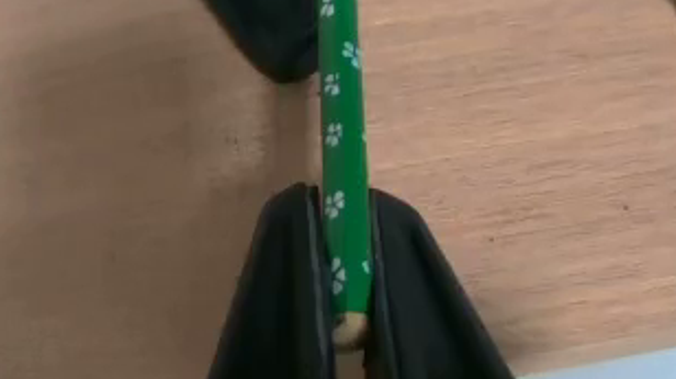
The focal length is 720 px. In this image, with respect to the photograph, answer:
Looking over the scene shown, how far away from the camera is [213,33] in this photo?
0.188 m

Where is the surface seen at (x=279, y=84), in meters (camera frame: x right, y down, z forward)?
(-0.015, -0.026, 0.178)

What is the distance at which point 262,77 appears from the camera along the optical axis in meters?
0.180

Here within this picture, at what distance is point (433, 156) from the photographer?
0.546 ft

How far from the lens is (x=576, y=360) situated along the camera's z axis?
14.7 cm

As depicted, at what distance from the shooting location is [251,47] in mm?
175

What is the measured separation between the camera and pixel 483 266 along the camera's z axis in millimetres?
155

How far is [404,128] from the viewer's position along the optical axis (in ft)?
0.557

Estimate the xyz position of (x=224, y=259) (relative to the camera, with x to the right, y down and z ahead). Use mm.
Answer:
(-25, 16, 155)

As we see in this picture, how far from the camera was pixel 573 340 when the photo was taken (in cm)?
14.7

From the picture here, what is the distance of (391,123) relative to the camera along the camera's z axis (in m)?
0.170
